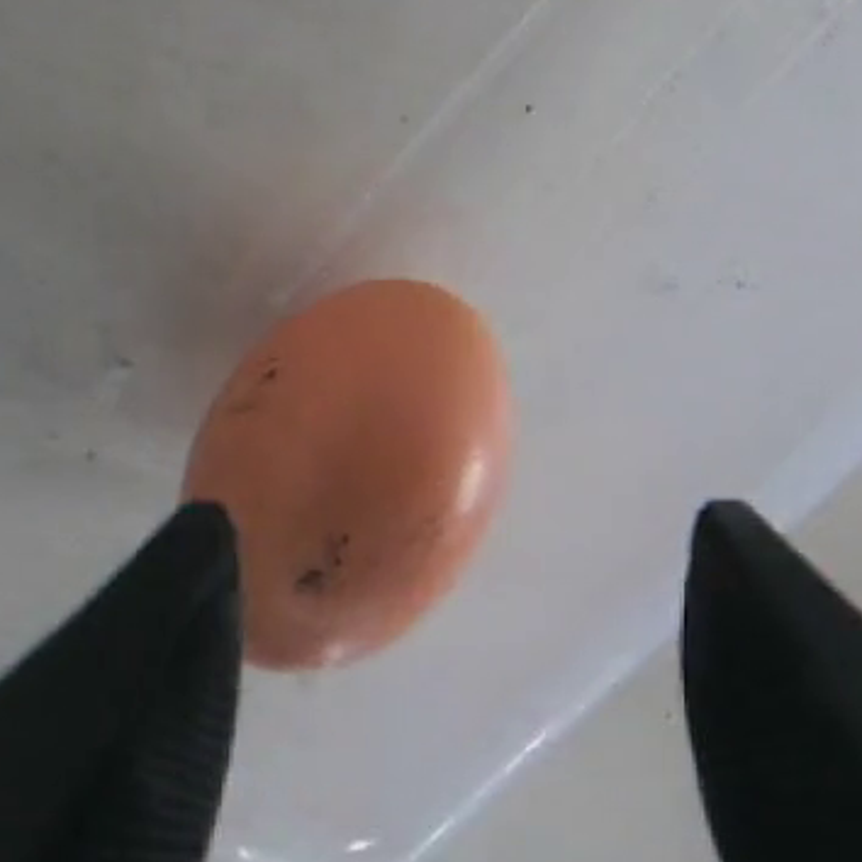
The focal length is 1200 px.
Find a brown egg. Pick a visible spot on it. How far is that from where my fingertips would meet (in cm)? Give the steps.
Where the fingertips would meet: at (477, 587), depth ≈ 12.0 cm
Brown egg: at (354, 439), depth ≈ 15.5 cm
Ahead = object depth - fingertip depth = 15.5 - 12.0 = 3.5 cm
Right of the fingertips ≈ -1.6 cm
Down from the fingertips ≈ -1.0 cm
Distance = √(ahead² + right² + down²) = √(3.5² + (-1.6)² + (-1.0)²) = 4.0 cm
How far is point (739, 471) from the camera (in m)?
0.235
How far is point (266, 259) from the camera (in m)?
0.178
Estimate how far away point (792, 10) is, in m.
0.186
